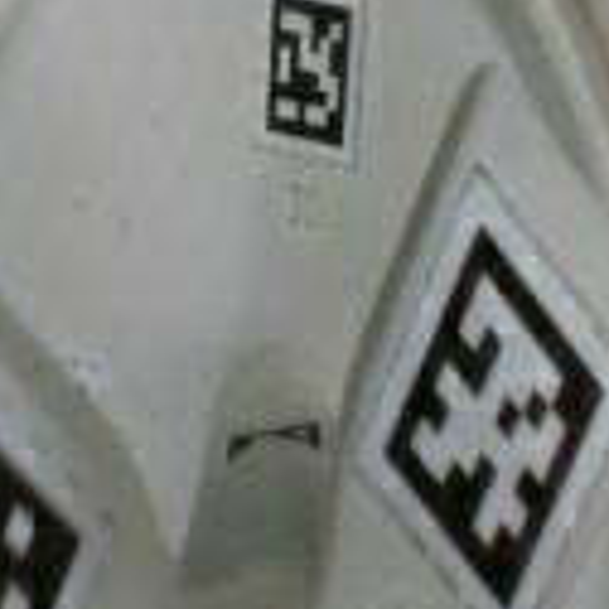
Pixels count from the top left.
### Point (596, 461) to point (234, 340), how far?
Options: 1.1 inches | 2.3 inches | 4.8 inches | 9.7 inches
4.8 inches

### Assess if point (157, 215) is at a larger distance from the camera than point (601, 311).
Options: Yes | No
Yes

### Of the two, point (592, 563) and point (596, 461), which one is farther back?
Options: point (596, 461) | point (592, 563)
point (592, 563)

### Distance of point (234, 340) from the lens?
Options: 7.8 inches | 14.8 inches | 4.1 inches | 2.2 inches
7.8 inches

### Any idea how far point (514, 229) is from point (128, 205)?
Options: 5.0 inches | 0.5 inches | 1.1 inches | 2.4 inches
5.0 inches

